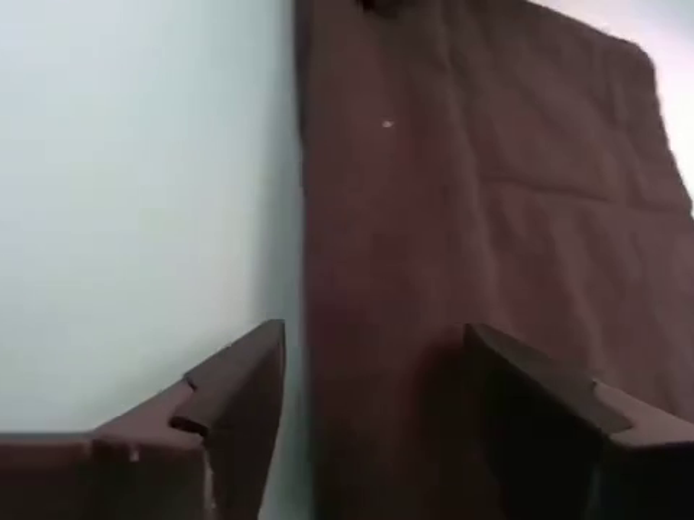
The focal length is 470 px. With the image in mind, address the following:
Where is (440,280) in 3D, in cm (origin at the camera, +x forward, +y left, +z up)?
(13.1, -2.6, -0.6)

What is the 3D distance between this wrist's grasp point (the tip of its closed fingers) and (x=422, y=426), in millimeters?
24

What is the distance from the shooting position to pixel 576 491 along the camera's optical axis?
0.067 metres

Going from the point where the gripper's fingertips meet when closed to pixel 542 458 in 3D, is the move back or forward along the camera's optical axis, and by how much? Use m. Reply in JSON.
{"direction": "back", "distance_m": 0.035}

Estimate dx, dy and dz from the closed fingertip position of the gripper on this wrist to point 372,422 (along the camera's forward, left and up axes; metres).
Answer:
(0.001, 0.000, -0.019)

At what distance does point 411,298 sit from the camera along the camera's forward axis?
0.125 m

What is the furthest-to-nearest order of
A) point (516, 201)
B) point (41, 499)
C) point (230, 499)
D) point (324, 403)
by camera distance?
point (516, 201)
point (324, 403)
point (230, 499)
point (41, 499)

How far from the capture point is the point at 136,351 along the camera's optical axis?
111 millimetres

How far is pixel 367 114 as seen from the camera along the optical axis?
0.485ft

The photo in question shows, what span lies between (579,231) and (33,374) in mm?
171

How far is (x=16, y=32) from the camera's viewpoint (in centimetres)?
12.4

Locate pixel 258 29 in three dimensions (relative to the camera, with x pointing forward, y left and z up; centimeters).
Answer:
(16.4, 3.2, 8.2)

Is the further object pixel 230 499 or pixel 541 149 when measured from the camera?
pixel 541 149

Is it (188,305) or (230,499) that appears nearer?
(230,499)

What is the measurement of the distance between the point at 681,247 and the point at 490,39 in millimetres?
115

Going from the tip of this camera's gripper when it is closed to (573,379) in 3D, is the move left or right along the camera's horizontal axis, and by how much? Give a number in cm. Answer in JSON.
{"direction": "right", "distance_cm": 3.0}

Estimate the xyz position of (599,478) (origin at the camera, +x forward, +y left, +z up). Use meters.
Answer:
(0.062, -0.033, -0.029)

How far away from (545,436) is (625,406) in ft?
0.042

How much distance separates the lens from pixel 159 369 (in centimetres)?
11.2

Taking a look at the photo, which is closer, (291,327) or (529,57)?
(291,327)

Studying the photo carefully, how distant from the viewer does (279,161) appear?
150 millimetres

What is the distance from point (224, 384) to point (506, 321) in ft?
0.309

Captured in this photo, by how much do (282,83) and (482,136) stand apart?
73mm

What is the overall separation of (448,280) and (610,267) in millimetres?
75

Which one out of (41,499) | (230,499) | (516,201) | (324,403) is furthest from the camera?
(516,201)

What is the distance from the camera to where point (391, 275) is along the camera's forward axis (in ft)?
0.414

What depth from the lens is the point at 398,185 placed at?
140mm
